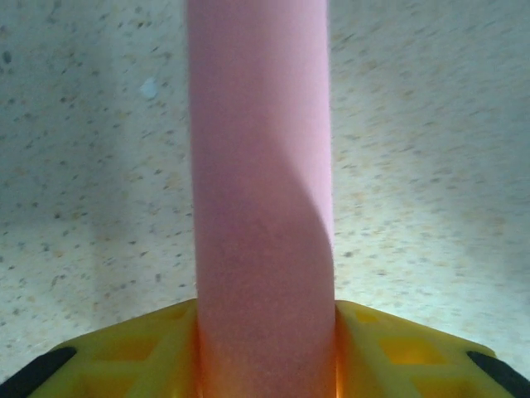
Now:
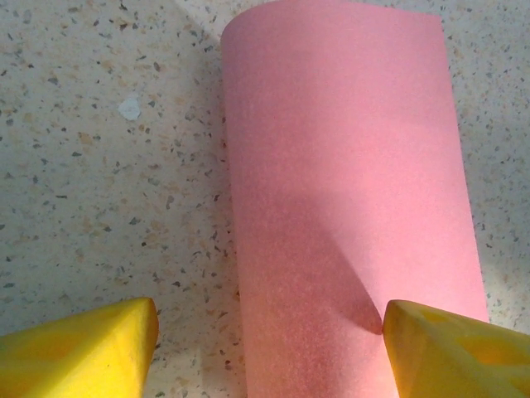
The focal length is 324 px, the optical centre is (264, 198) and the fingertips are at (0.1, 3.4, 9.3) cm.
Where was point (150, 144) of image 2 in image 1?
[165, 115]
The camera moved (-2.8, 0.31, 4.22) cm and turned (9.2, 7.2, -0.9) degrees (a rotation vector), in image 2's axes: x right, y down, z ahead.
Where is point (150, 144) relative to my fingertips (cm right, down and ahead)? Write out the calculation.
In image 1: (165, 115)
Lens distortion: small
Corrected for the turn = (165, 115) rotated by (-9.2, -7.2, 0.9) degrees = (123, 164)
Disparity in x = 123 − 150 = -27 px
Pixels from centre = 123 − 264 = -141 px
Depth = (focal length × move right − pixels from centre × move ahead) ÷ disparity = (324 × (-2.8) − (-141) × 4.22) ÷ (-27) = (-907.2 − (-595.02)) ÷ (-27) = -312.18 ÷ (-27) = 11.6 cm
Right of the camera = (x − centre x) × depth ÷ focal length = (150 − 264) × 11.6 ÷ 324 = -4.1 cm
Down from the camera = (y − centre y) × depth ÷ focal length = (144 − 198) × 11.6 ÷ 324 = -1.9 cm
From the fingertips = (right, down, depth) − fingertips = (-4.1, -1.9, 11.6) − (0.1, 3.4, 9.3) = (-4.2, -5.3, 2.3) cm
Is that point where the fingertips would close? no
